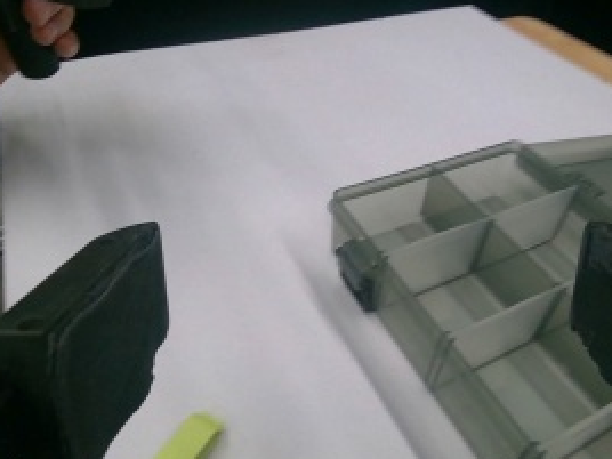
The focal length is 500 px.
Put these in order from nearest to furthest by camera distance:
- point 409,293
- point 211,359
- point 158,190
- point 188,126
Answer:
point 409,293, point 211,359, point 158,190, point 188,126

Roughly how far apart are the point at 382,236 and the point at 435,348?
99 mm

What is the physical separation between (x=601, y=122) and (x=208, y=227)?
0.330 meters

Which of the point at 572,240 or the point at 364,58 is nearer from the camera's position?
the point at 572,240

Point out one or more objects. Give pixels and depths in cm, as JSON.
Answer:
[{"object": "stick", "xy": [179, 455], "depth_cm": 18.9}, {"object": "box", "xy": [480, 250], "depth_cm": 25.7}]

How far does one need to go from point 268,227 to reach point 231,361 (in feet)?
0.298

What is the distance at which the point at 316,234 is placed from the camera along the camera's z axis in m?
0.292

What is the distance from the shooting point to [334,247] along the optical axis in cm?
27.6

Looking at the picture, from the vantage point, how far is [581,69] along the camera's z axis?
1.520 feet

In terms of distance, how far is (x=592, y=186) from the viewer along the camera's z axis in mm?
308

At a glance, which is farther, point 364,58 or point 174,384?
point 364,58

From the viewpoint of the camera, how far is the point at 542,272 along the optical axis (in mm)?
222

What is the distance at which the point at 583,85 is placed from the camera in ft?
1.446

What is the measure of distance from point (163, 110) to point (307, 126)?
11.3 centimetres

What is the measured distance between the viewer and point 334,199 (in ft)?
0.824

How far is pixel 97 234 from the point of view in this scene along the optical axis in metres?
0.288

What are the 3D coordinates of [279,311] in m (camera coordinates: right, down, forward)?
(-0.013, 0.041, 0.251)

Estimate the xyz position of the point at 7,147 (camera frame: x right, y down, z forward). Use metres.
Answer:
(-0.205, -0.057, 0.346)
